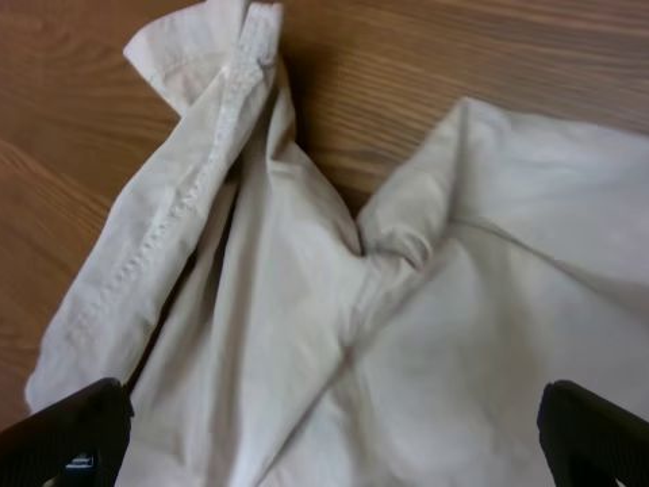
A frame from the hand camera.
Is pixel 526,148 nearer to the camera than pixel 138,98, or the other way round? pixel 526,148
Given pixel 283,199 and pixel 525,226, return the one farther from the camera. pixel 283,199
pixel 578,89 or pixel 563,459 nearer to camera pixel 563,459
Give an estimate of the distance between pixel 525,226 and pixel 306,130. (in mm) 151 mm
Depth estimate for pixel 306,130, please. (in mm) 295 mm
